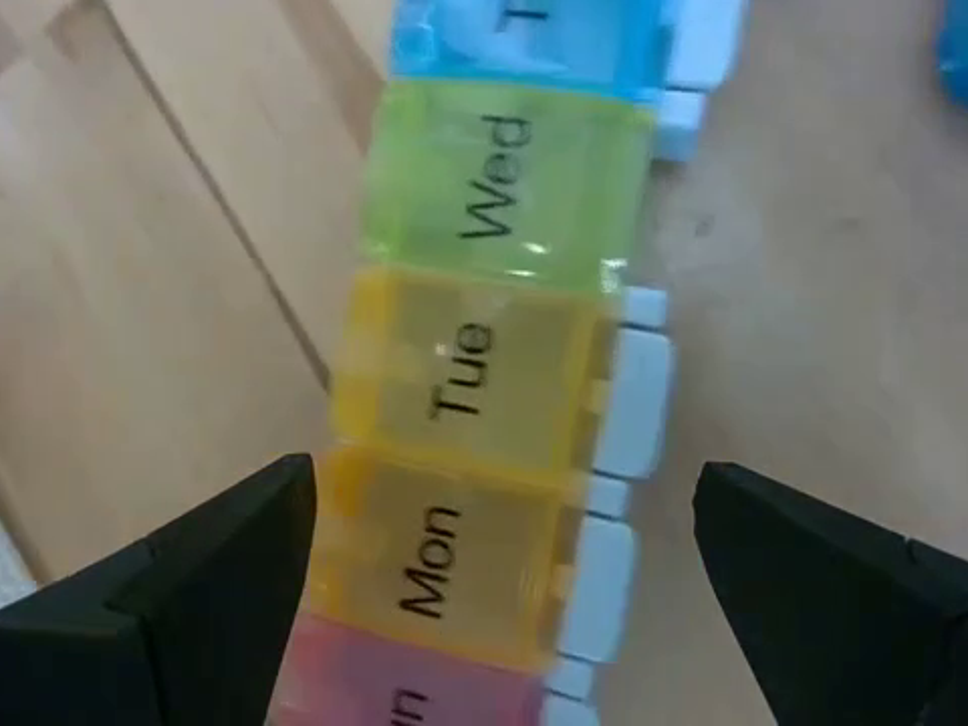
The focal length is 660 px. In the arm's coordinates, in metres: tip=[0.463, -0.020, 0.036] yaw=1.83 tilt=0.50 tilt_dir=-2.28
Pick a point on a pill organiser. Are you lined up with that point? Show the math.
Pill organiser: pixel (489, 404)
Where the gripper would land: (505, 483)
Gap right in the image ≈ -0.001 m
Gap up in the image ≈ 0.014 m
Image right, in the arm's axes = (cos(yaw), sin(yaw)) = (cos(1.83), sin(1.83)) = (-0.256, 0.967)
Image up, in the arm's axes = (-sin(yaw), cos(yaw)) = (-0.967, -0.256)
Move = gap right × image right + gap up × image up = -0.001 × (-0.256, 0.967) + 0.014 × (-0.967, -0.256) = (-0.013, -0.005) m
Goal = tip + move = (0.463, -0.020) + (-0.013, -0.005) = (0.450, -0.025) m
Distance to move = √((-0.013)² + (-0.005)²) = 0.014 m
Lined up (within 0.02 m)? 0.014 < 0.02, so yes
